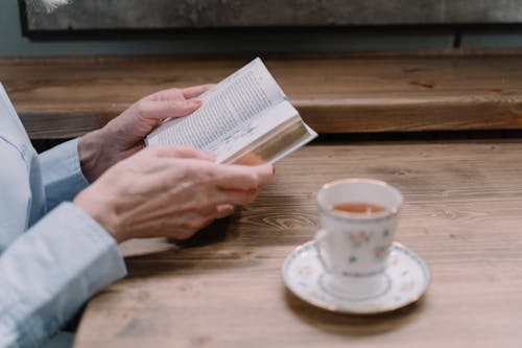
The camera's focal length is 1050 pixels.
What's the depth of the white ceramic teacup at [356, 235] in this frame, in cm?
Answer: 88.6 centimeters
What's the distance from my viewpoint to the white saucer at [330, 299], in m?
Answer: 0.913 meters
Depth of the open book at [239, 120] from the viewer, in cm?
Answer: 111.2 centimeters
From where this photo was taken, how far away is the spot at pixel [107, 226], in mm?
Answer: 968 millimeters
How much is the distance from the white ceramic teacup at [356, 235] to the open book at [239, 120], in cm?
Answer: 27.1 centimeters
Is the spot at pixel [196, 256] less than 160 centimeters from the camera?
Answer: yes
